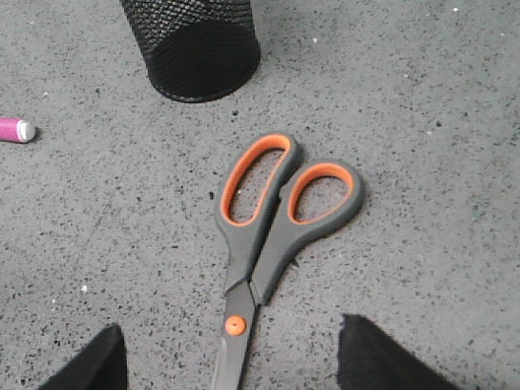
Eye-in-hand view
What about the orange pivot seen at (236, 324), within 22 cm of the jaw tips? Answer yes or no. yes
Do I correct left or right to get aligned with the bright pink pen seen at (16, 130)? left
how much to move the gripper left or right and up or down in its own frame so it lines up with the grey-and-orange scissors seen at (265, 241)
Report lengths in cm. right: 1.8 cm; down: 2.8 cm
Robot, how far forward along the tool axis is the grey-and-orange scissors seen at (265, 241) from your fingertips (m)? approx. 0.141 m
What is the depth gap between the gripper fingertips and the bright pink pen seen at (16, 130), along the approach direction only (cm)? approx. 23.8 cm
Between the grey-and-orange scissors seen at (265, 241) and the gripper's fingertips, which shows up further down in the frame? the gripper's fingertips
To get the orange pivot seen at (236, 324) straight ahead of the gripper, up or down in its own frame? down
